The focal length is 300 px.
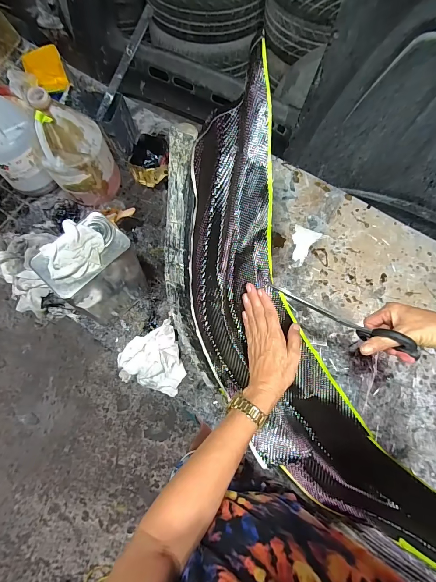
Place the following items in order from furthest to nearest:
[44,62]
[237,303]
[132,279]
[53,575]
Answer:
[53,575]
[44,62]
[132,279]
[237,303]

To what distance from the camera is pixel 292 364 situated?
17.77 inches

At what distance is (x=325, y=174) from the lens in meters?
1.427

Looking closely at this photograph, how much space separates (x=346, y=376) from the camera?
0.675 m

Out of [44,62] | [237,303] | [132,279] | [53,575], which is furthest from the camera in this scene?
[53,575]

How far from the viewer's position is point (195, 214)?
0.406 meters

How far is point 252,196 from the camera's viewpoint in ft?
1.548

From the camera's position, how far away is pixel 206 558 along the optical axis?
32.8 cm

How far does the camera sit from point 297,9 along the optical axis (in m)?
1.251

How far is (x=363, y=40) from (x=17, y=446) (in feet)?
7.050

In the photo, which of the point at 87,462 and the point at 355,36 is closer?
the point at 355,36

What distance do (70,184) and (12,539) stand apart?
155.6 centimetres

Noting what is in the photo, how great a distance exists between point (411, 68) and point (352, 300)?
2.969 feet

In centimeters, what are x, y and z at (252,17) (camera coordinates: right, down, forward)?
(17.8, -139.7, 154.0)

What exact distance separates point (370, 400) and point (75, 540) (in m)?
1.403

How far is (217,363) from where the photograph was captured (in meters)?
0.509

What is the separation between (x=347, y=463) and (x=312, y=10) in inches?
64.06

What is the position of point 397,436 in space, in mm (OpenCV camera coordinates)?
(377, 306, 633)

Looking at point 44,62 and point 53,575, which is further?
point 53,575

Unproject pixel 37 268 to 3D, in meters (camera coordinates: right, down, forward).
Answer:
(-0.312, -0.038, 0.522)

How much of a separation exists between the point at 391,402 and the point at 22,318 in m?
1.671

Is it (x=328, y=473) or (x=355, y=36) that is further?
(x=355, y=36)

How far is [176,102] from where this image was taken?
67.93 inches
